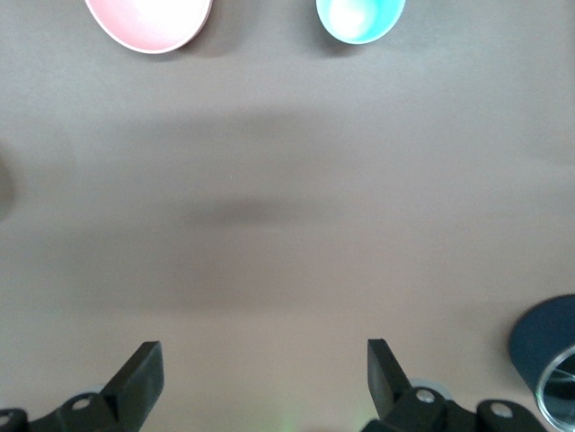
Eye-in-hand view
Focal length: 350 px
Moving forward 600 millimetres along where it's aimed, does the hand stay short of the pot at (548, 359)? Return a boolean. False
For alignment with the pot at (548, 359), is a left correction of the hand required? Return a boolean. False
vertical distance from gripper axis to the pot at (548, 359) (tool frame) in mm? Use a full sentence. In the gripper frame, the vertical correction needed to align with the pot at (548, 359) is 148 millimetres down.
